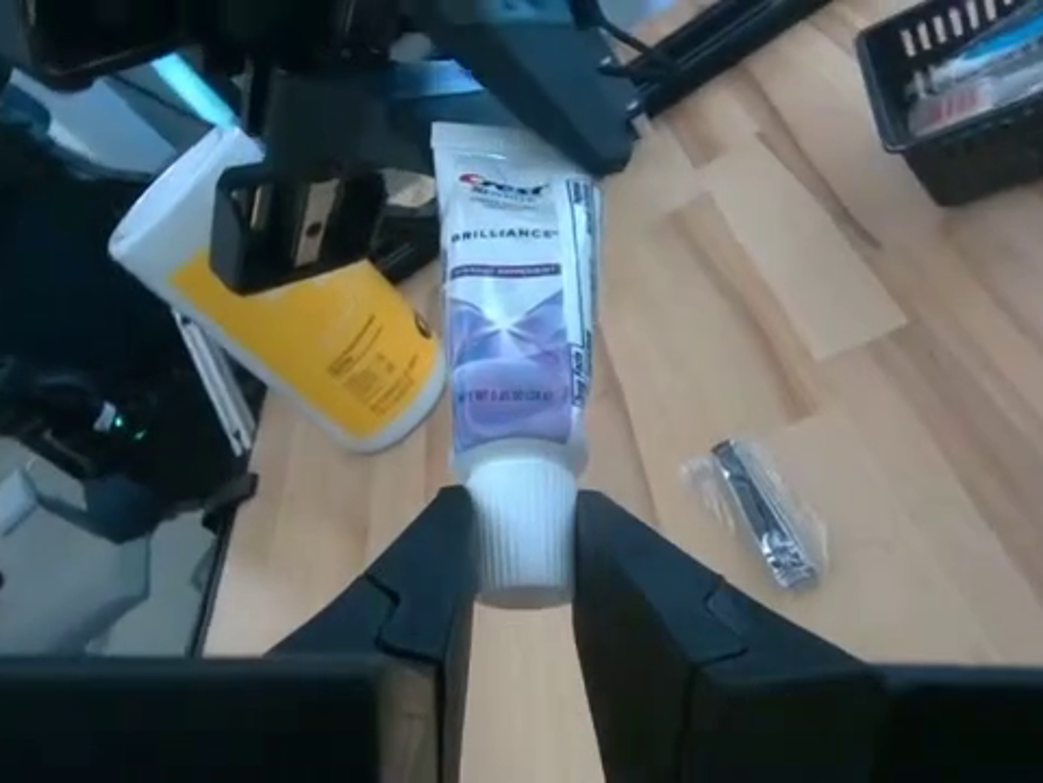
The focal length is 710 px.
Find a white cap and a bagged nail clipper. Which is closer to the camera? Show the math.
White cap: at (522, 488), depth ≈ 10.0 cm
Bagged nail clipper: at (735, 477), depth ≈ 31.0 cm
Depths: 10.0 < 31.0
Closer to the camera: white cap
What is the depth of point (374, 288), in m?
0.455
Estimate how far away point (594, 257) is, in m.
0.129
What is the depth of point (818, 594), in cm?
26.3
